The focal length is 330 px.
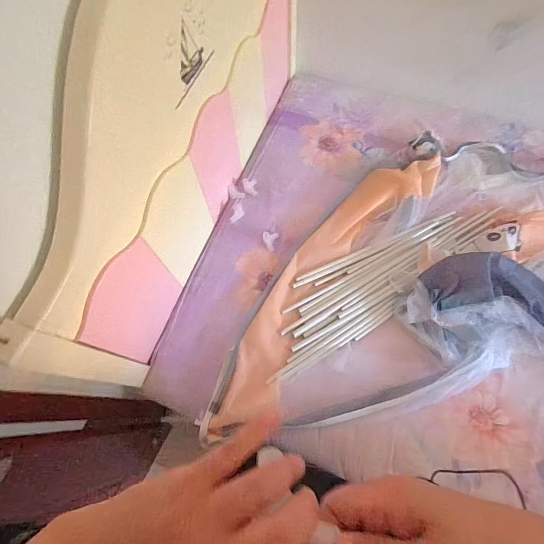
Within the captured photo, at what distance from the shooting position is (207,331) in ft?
3.13

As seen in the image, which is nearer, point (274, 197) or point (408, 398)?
point (408, 398)

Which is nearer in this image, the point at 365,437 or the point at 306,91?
the point at 365,437

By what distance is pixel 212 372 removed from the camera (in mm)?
899

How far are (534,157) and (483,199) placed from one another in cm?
27.9

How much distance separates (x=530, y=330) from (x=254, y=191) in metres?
0.92

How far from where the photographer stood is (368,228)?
1.06 metres

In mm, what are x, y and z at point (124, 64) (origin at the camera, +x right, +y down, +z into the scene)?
(-245, -346, 543)

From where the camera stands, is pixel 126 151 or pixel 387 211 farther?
pixel 387 211

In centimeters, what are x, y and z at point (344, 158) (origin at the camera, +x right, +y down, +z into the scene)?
(27.1, -42.2, 121.2)

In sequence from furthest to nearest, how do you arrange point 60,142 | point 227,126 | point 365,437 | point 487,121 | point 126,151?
1. point 487,121
2. point 227,126
3. point 365,437
4. point 126,151
5. point 60,142

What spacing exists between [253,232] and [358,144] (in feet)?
1.78

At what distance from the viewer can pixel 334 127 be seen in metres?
1.27

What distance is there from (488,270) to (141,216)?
2.976ft

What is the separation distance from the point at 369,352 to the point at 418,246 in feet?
1.23

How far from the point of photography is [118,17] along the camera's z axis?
500 millimetres

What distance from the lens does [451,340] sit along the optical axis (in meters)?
0.88

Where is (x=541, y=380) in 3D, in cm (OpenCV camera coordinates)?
(72.2, 29.2, 87.4)

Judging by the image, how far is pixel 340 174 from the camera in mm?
1179

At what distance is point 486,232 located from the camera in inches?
39.89

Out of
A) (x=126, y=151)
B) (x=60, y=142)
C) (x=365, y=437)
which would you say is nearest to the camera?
(x=60, y=142)

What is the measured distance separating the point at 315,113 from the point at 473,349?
100.6 centimetres

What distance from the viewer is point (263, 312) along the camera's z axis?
0.97 meters
